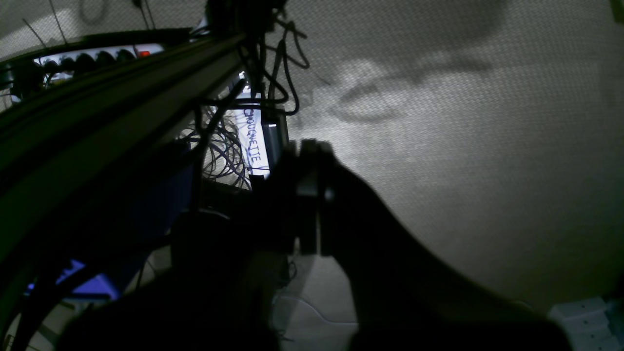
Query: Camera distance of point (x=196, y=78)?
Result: Approximately 28.3 cm.
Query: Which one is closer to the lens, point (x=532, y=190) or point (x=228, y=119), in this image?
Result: Point (x=228, y=119).
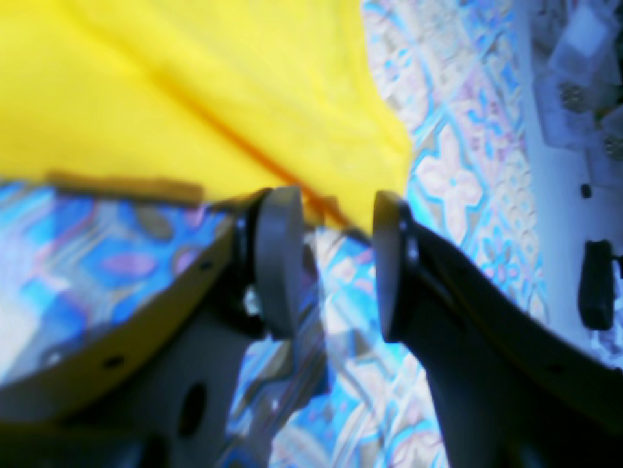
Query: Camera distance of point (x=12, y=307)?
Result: Approximately 10.5 cm.
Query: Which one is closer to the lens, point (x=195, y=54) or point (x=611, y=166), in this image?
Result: Point (x=195, y=54).
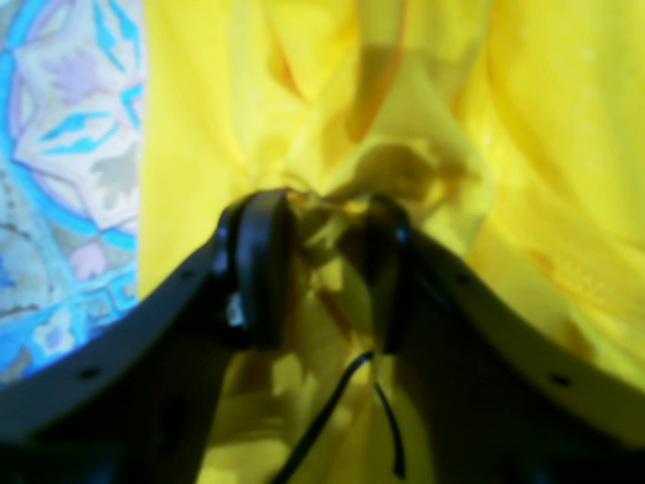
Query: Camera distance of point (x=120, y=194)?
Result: Approximately 11.6 cm.
